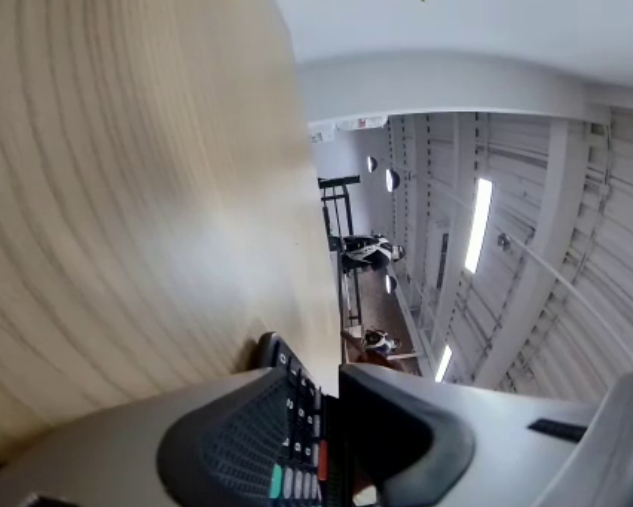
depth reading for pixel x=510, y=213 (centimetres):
241.0
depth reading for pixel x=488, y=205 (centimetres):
214.4
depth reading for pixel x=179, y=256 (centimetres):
7.8
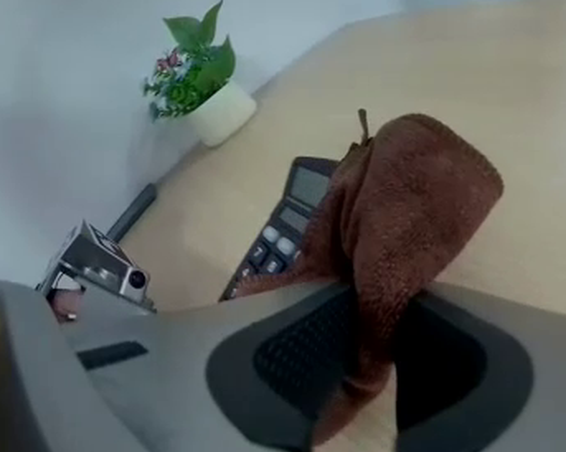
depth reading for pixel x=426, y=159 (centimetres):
8.7
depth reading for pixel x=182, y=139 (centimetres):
55.9
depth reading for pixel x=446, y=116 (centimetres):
18.2
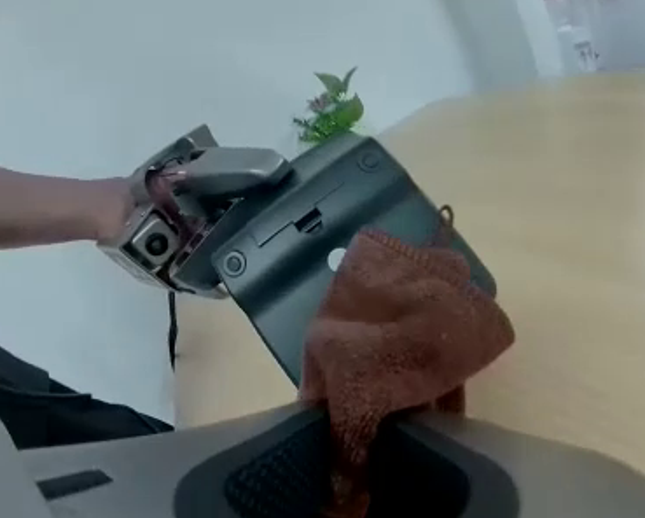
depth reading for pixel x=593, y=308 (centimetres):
10.4
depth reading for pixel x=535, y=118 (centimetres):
32.9
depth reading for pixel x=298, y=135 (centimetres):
62.7
